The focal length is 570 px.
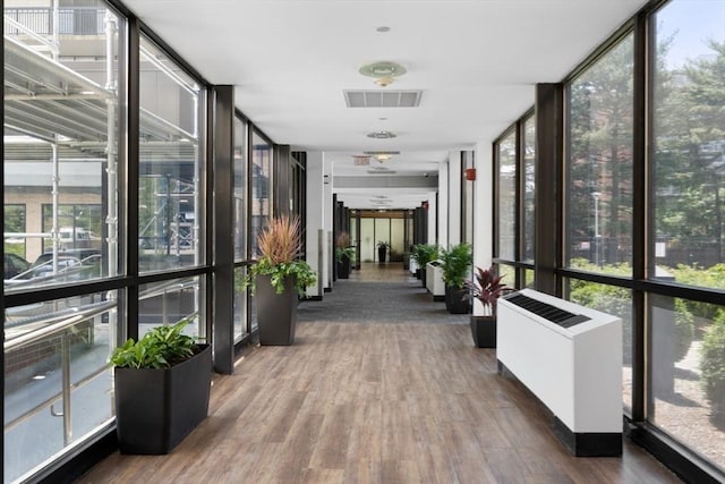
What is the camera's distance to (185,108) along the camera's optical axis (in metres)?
4.83

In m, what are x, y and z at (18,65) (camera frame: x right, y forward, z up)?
(-1.55, 2.58, 0.80)

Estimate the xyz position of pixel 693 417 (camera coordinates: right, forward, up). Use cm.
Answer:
(168, 290, -89)

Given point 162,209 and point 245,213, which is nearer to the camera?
point 162,209

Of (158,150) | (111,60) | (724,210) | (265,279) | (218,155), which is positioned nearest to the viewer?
(724,210)

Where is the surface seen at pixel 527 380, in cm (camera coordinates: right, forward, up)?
(115, 401, -97)

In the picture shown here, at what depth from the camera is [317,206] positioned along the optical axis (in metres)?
10.7

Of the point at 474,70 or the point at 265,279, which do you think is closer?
the point at 474,70

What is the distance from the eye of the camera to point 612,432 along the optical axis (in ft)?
10.4

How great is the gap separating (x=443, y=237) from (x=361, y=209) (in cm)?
1385

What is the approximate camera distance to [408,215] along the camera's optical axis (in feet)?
84.5

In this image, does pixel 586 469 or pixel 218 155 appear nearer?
pixel 586 469

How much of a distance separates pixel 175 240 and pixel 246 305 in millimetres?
2228

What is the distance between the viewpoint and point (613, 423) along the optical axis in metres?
3.17

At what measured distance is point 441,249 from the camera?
900 centimetres

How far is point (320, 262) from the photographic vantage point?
10.8 m

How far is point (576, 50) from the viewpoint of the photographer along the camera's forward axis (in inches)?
159

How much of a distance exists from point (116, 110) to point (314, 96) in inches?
92.9

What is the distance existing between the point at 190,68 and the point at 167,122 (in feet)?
1.77

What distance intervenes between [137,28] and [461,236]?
23.8 ft

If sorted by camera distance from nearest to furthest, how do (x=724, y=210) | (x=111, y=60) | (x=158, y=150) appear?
(x=724, y=210)
(x=111, y=60)
(x=158, y=150)

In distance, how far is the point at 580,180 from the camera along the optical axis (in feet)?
14.8

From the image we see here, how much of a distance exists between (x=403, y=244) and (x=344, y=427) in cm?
2317
